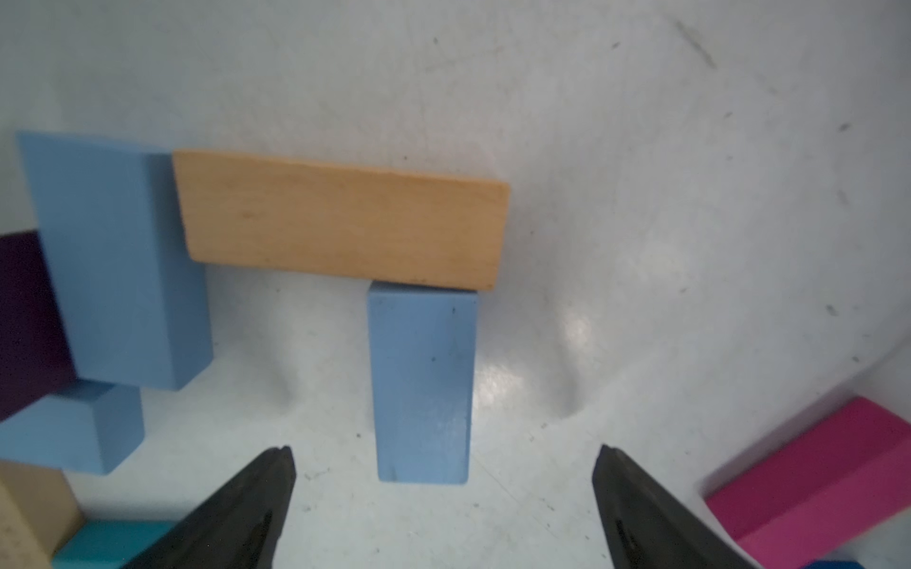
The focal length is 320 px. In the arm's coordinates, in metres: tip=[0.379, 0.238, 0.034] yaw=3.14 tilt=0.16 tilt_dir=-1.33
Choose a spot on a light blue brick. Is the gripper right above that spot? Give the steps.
Light blue brick: at (422, 379)
Where the gripper would land: (449, 466)
Gap right in the picture ≈ -0.008 m
Gap up in the picture ≈ 0.028 m
Picture right, in the arm's axes = (cos(yaw), sin(yaw)) = (cos(3.14), sin(3.14)) = (-1.000, 0.002)
Picture up, in the arm's axes = (-sin(yaw), cos(yaw)) = (-0.002, -1.000)
Move = gap right * picture right + gap up * picture up = -0.008 * (-1.000, 0.002) + 0.028 * (-0.002, -1.000) = (0.008, -0.028) m
Goal = tip + move = (0.379, 0.238) + (0.008, -0.028) = (0.387, 0.210) m
Distance to move = sqrt(0.008^2 + (-0.028)^2) = 0.029 m
Lined up (within 0.02 m)? 0.029 >= 0.02, so no
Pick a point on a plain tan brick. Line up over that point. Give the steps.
Plain tan brick: at (340, 219)
Where the gripper would land: (449, 466)
Gap right in the picture ≈ -0.025 m
Gap up in the picture ≈ 0.068 m
Picture right, in the arm's axes = (cos(yaw), sin(yaw)) = (cos(3.14), sin(3.14)) = (-1.000, 0.002)
Picture up, in the arm's axes = (-sin(yaw), cos(yaw)) = (-0.002, -1.000)
Move = gap right * picture right + gap up * picture up = -0.025 * (-1.000, 0.002) + 0.068 * (-0.002, -1.000) = (0.025, -0.068) m
Goal = tip + move = (0.379, 0.238) + (0.025, -0.068) = (0.404, 0.170) m
Distance to move = sqrt(0.025^2 + (-0.068)^2) = 0.072 m
Lined up already (within 0.02 m)? 0.072 >= 0.02, so no
